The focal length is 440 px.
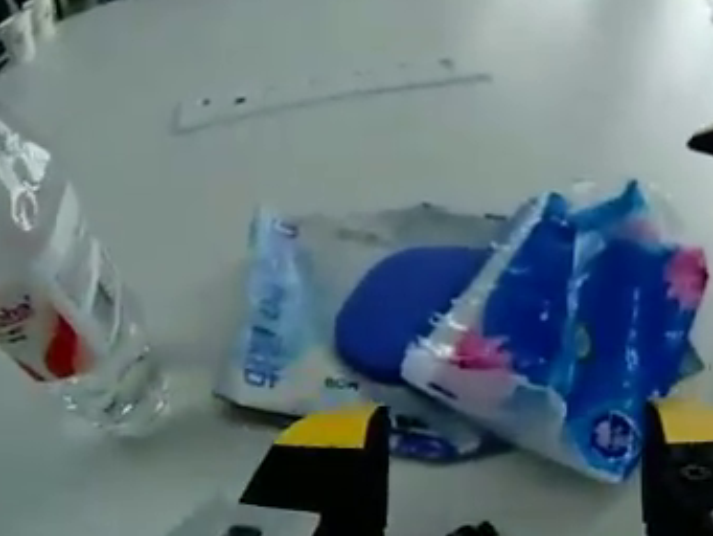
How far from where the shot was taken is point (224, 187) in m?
0.29

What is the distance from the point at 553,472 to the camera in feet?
0.53

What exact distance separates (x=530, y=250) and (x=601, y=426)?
96 millimetres

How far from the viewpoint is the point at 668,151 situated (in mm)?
292

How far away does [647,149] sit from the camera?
0.967 feet

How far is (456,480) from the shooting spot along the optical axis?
0.17m

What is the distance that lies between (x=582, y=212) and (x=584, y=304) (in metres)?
0.06

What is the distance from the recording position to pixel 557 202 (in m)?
0.22

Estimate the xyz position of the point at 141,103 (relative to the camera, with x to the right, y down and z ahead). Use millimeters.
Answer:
(-225, -146, 383)

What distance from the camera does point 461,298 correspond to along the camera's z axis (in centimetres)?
20.4

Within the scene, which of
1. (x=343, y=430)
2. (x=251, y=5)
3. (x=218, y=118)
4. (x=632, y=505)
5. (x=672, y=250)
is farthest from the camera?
(x=251, y=5)

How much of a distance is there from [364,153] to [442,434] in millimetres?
199

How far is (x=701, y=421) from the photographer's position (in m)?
0.08

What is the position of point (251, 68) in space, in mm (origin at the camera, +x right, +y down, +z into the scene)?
(-116, -190, 407)

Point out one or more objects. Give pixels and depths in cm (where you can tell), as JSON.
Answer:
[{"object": "clear bottle", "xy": [30, 279]}, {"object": "long white strip", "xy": [329, 91], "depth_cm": 36.5}, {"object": "blue tissue pack", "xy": [573, 331], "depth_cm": 15.5}, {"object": "white table", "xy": [479, 120], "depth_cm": 32.5}, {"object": "clear bag", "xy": [337, 331]}]

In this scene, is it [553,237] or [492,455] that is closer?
[492,455]

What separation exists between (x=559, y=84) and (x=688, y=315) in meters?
0.29

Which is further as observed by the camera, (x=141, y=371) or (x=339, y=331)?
(x=339, y=331)
